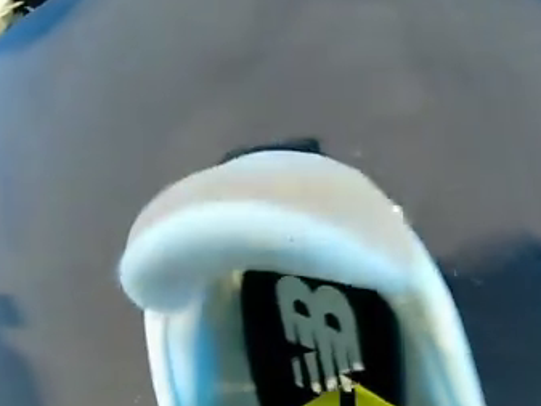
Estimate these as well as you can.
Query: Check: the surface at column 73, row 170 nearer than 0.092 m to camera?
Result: No.
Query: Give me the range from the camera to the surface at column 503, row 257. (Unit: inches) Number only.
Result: 5.5
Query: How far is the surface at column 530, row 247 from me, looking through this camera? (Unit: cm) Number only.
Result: 13.7
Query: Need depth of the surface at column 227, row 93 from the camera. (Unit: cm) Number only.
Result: 18.5
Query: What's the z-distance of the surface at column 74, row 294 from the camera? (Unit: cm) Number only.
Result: 18.6
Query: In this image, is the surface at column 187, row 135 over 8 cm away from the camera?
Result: Yes.
